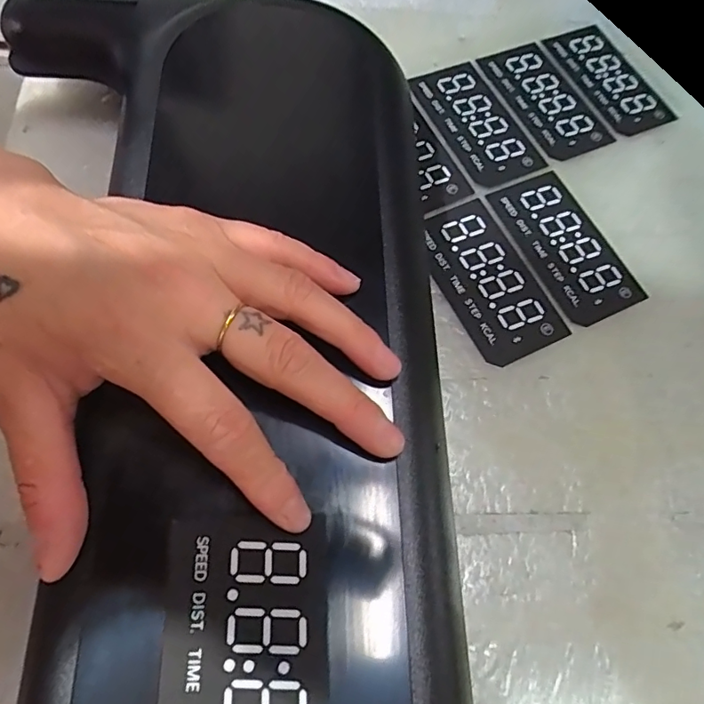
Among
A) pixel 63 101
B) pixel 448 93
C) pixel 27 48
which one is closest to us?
pixel 27 48

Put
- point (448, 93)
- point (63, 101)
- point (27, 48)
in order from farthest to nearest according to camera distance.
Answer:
point (448, 93)
point (63, 101)
point (27, 48)

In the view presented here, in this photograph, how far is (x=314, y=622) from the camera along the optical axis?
15.9 centimetres

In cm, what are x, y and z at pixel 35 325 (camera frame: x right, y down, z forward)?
(-9.4, -0.8, 15.2)

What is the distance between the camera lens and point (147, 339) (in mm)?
151

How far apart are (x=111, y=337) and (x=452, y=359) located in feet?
0.521

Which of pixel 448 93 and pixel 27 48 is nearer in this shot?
pixel 27 48

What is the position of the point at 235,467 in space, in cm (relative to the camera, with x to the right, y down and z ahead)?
(-3.5, 3.4, 15.4)

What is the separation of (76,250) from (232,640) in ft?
0.421

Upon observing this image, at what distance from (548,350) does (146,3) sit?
27.4cm

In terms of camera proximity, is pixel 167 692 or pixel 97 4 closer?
pixel 167 692

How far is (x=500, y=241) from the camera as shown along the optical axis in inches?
11.09

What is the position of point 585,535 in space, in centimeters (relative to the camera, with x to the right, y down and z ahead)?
(10.3, 8.1, 22.6)

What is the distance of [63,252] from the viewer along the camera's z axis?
158 mm

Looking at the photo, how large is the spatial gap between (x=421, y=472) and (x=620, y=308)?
0.542 feet

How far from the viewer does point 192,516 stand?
169 mm

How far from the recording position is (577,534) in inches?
8.89

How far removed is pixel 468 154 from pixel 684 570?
0.785 feet

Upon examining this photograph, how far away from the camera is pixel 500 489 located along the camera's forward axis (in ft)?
0.758

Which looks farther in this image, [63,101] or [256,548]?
[63,101]

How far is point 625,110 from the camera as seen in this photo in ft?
1.114

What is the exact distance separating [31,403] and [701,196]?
35.5cm

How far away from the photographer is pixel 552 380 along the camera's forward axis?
254 millimetres
